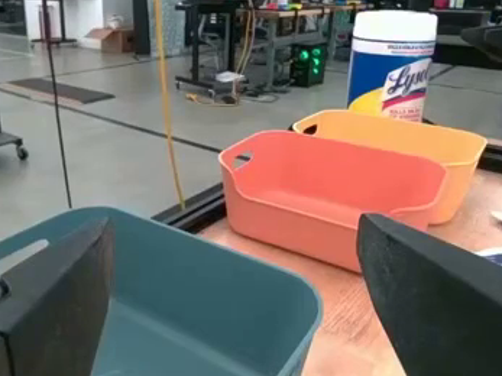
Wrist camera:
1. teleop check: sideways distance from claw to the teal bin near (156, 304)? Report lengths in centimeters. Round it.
3 cm left
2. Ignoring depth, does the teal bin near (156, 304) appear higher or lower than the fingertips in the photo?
lower
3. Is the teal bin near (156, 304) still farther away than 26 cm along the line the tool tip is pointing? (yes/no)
no
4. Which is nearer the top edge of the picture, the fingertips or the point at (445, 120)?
the point at (445, 120)
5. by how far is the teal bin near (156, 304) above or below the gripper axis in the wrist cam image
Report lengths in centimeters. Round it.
17 cm down
